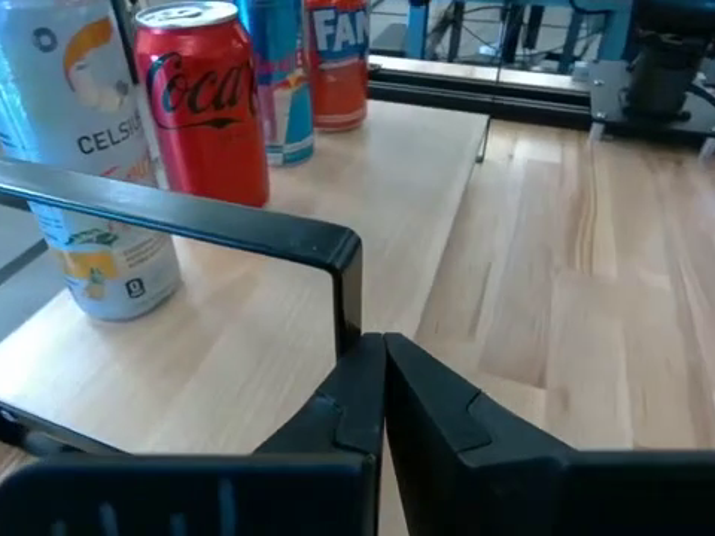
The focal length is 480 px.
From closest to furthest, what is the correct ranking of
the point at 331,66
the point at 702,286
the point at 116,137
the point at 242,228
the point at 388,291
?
the point at 242,228 < the point at 116,137 < the point at 388,291 < the point at 702,286 < the point at 331,66

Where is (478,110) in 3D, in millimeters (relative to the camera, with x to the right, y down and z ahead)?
(143, -186, 577)

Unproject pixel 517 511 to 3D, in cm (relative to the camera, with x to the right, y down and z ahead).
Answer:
(1.4, 2.2, 4.4)

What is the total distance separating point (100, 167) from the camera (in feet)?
0.647

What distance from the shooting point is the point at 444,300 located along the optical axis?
0.332 m

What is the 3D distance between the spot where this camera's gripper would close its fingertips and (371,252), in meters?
0.191

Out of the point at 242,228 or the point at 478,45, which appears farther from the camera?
the point at 478,45

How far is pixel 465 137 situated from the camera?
1.402 ft

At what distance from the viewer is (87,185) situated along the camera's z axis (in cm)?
11.0

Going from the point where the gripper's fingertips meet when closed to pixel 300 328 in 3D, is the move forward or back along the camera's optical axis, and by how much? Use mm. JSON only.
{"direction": "forward", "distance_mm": 137}

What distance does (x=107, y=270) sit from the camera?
226 mm

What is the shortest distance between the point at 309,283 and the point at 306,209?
3.04 inches

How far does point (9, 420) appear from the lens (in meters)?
0.221

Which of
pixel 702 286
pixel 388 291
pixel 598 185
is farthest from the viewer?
pixel 598 185

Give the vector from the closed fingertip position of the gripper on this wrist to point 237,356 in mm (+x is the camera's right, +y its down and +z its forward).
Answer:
(-64, 23, 121)

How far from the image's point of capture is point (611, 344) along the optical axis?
0.991 ft

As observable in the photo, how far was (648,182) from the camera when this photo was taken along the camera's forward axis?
46.0 centimetres

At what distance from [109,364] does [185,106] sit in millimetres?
134

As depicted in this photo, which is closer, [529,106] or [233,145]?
[233,145]

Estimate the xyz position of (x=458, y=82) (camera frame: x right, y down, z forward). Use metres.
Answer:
(0.125, -0.233, 0.612)

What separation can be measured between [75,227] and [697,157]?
22.20 inches

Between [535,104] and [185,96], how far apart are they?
445 millimetres

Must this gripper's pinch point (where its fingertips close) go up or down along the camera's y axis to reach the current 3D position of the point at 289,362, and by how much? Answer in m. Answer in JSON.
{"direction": "down", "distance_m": 0.025}

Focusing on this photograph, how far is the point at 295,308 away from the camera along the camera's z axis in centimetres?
25.7

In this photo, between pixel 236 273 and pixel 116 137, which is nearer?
pixel 116 137

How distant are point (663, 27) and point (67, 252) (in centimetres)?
54.5

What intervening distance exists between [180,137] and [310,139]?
0.144 m
